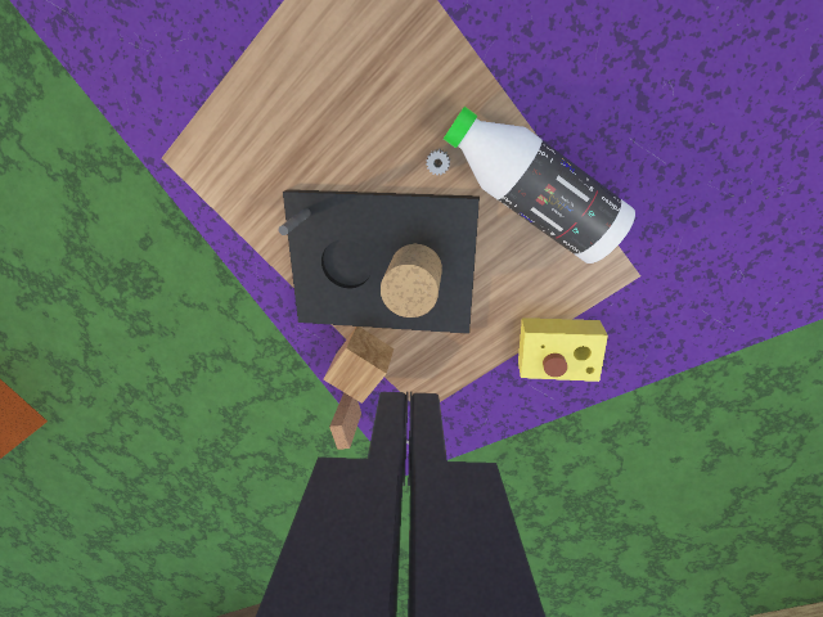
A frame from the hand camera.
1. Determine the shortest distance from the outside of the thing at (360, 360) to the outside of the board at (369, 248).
0.2 inches
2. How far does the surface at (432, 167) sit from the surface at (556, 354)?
8.5 inches
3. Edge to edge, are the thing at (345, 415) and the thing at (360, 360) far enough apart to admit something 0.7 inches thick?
yes
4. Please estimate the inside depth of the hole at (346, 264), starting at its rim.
0.3 inches
